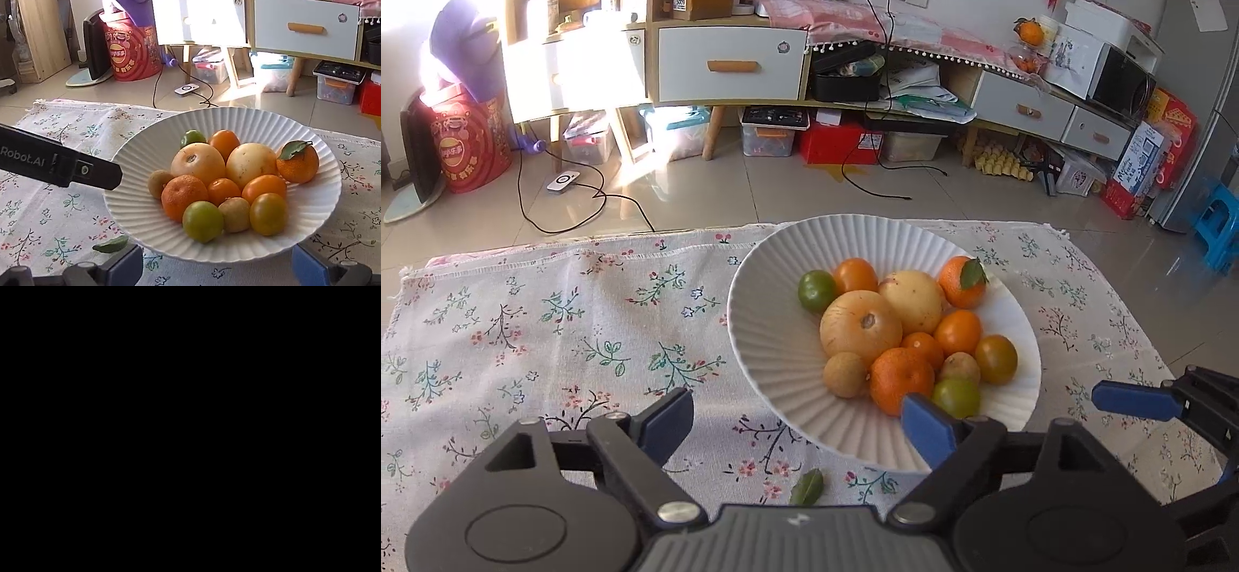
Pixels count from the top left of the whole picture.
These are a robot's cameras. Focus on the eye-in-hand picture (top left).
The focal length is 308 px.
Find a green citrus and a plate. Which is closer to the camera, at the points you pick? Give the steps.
Green citrus: pixel (203, 221), depth ≈ 21.3 cm
Plate: pixel (323, 195), depth ≈ 24.2 cm
Compare the depths: 21.3 < 24.2
Answer: green citrus
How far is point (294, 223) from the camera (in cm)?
22.6
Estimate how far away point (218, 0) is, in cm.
95.9
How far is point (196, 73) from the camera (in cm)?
124.8
